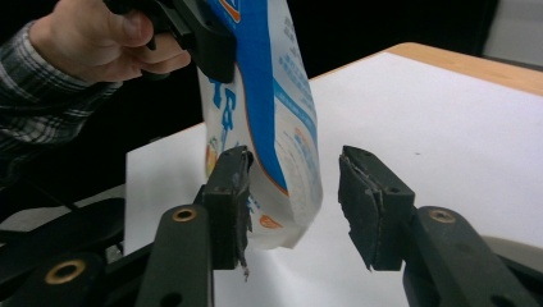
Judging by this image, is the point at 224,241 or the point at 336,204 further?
the point at 336,204

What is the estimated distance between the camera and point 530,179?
0.25 meters

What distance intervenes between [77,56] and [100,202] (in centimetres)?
29.1

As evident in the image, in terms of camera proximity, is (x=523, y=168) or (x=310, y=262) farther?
(x=523, y=168)

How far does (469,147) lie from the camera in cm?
29.2

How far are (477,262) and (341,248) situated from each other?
0.635 feet

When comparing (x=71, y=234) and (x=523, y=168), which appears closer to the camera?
(x=523, y=168)

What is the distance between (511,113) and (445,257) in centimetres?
36.7

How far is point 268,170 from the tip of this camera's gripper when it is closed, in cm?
2.2

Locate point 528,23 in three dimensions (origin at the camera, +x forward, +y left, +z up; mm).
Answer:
(1352, -1252, 631)

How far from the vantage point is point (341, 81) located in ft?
1.57

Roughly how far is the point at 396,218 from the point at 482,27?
1849 mm

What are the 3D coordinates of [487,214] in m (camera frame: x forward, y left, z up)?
(0.230, -0.180, -0.051)

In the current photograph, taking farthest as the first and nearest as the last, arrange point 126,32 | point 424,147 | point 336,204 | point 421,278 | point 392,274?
point 424,147 > point 336,204 > point 392,274 > point 126,32 > point 421,278

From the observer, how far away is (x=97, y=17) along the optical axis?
17.9cm

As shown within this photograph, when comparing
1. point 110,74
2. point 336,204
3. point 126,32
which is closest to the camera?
point 126,32

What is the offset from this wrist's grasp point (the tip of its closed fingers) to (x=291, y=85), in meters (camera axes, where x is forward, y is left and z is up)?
(0.011, 0.000, 0.037)

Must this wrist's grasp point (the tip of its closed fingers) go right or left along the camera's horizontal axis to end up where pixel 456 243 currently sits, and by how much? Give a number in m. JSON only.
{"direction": "right", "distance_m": 0.030}

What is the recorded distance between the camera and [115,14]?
0.555ft

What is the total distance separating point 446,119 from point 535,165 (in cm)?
10.1

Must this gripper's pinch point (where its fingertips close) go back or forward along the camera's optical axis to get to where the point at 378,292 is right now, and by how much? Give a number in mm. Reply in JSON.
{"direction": "forward", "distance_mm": 90}

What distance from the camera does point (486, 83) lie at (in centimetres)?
37.7

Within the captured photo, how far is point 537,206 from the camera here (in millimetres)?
225

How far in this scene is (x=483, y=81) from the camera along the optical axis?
0.38 metres

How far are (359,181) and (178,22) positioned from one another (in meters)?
0.13

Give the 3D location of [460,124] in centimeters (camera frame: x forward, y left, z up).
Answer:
(32.3, -22.1, 3.3)

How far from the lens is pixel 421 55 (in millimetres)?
531
